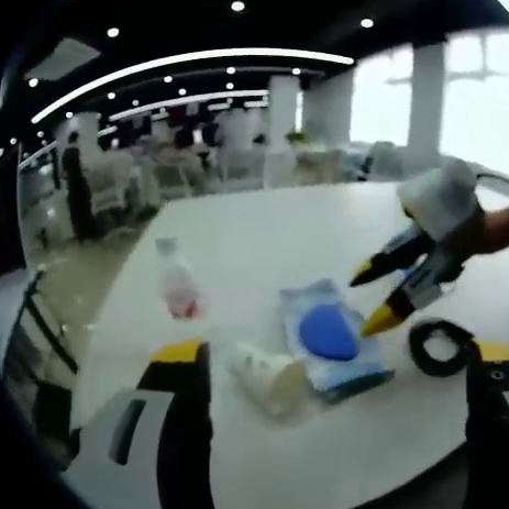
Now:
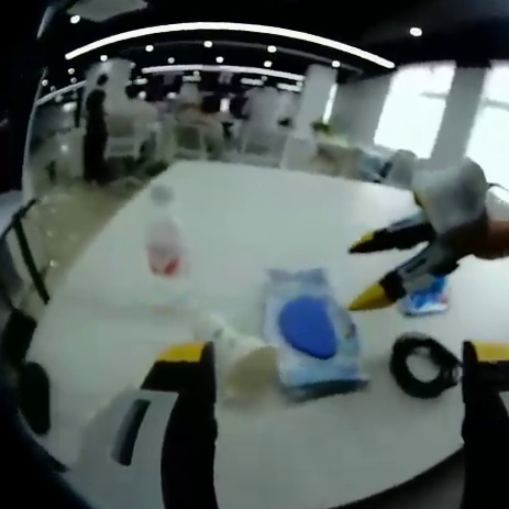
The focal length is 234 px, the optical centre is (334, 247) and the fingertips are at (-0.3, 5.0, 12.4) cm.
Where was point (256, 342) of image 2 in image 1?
[284, 358]
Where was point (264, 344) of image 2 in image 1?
[291, 359]
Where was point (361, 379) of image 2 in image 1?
[386, 371]
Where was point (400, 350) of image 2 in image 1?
[417, 336]
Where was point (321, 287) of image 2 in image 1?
[331, 295]
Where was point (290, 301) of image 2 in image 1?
[306, 314]
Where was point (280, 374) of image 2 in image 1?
[312, 382]
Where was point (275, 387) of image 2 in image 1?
[310, 394]
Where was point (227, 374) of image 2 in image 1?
[265, 392]
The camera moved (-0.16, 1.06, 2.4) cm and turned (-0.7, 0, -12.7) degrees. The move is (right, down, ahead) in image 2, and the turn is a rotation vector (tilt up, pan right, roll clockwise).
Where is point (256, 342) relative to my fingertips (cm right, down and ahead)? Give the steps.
In image 1: (284, 358)
Lens distortion: too large to triangulate
Depth ≈ 20.4 cm
Right of the camera ≈ -7.6 cm
Down from the camera ≈ 9.2 cm
Offset = (right, down, depth) − fingertips = (-7.6, 9.2, 20.4) − (-0.3, 5.0, 12.4) = (-7.3, 4.2, 8.0) cm
Between the fingers? no
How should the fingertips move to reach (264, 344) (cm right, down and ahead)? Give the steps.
In image 1: (291, 359)
Lens distortion: too large to triangulate
Depth ≈ 20.6 cm
Right of the camera ≈ -6.9 cm
Down from the camera ≈ 9.5 cm
Offset = (right, down, depth) − fingertips = (-6.9, 9.5, 20.6) − (-0.3, 5.0, 12.4) = (-6.6, 4.5, 8.2) cm
Between the fingers? no
